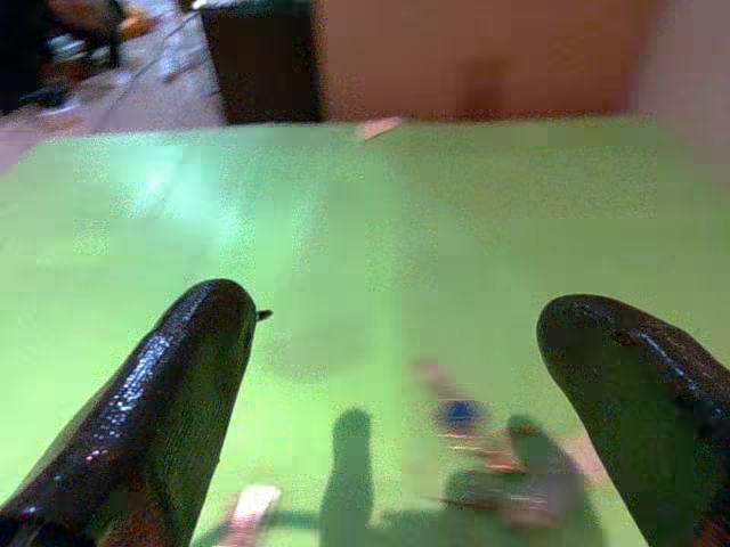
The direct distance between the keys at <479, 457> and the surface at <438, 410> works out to 2.8 cm.
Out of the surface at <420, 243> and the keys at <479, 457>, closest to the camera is the keys at <479, 457>.
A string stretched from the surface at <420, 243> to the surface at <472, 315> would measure 7.4 cm.
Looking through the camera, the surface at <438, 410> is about 22.0 cm away.
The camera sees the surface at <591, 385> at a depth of 8.5 cm.
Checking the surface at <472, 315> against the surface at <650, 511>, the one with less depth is the surface at <650, 511>.
